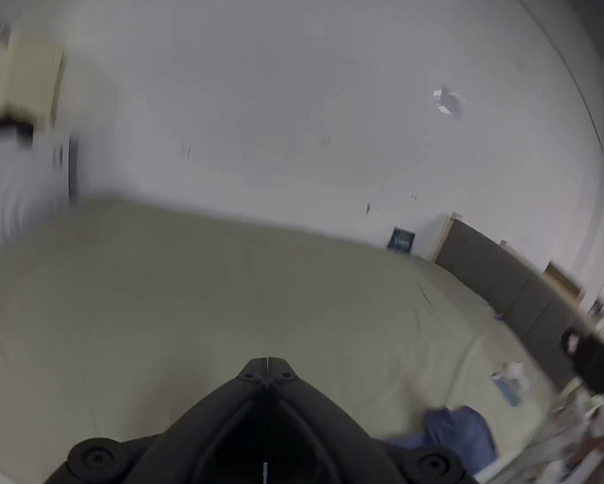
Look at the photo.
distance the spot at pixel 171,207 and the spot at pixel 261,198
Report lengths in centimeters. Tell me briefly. It comes to 42.8 cm.
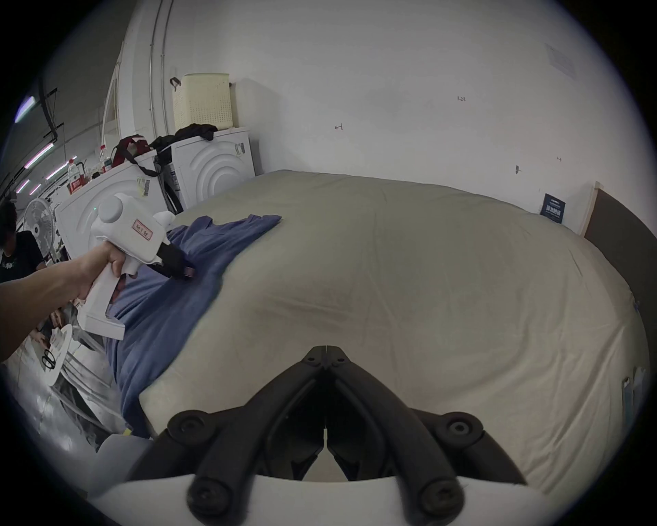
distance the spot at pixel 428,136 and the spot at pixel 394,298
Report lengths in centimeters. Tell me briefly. It comes to 89.7 cm.
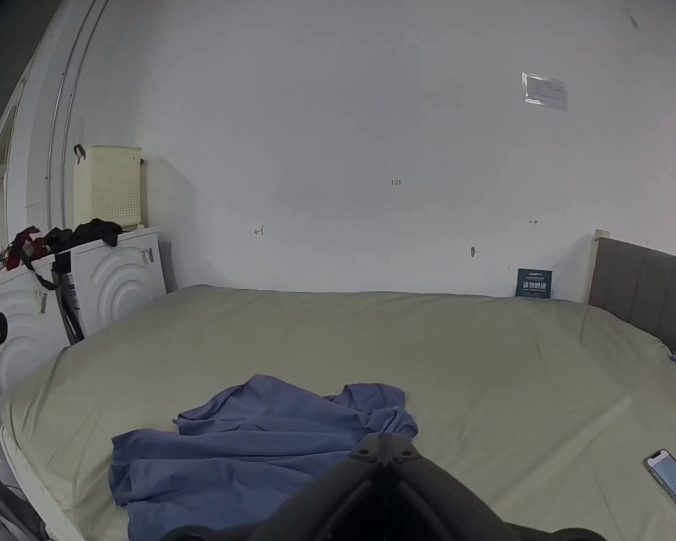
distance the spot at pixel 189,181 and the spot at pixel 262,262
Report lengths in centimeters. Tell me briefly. It comes to 63.2 cm.
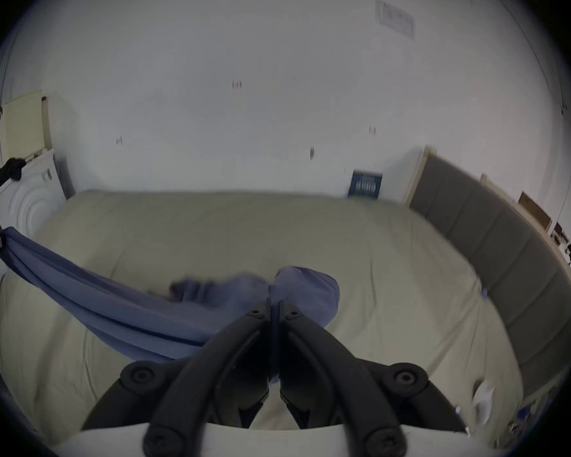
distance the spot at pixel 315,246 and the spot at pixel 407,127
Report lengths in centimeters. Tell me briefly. It comes to 75.5 cm.
